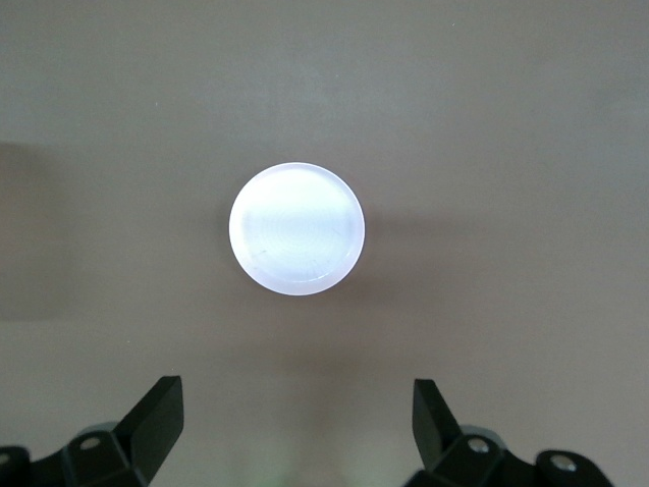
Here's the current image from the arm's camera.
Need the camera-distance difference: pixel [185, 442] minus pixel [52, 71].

126 millimetres

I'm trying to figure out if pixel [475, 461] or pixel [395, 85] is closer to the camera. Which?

pixel [475, 461]

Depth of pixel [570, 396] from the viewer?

612 millimetres

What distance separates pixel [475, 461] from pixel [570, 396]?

649 millimetres

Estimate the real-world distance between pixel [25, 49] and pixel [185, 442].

610 millimetres

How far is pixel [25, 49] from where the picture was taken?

507 millimetres

